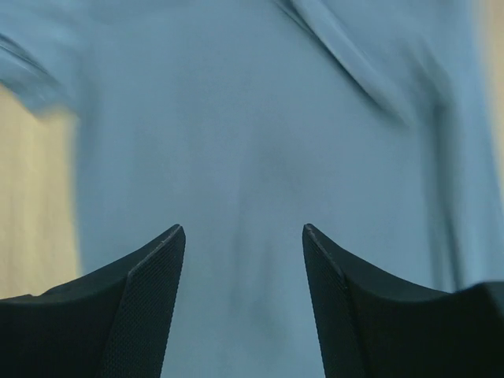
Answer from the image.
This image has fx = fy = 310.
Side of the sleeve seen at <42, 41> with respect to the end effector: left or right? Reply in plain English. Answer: For alignment with the sleeve seen at <42, 41>, the direction of travel is left.
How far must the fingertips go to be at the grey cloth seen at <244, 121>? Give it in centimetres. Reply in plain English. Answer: The grey cloth is located 11.2 cm from the end effector's fingertips.
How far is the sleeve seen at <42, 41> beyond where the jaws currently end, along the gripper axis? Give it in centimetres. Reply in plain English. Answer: To be level with the sleeve seen at <42, 41>, the gripper must still advance 15.4 cm.
